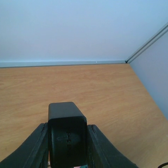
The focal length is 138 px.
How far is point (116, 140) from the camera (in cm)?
53.9
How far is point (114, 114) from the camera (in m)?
0.612
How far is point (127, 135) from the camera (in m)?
0.577
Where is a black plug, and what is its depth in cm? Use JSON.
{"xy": [65, 112], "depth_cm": 10.3}
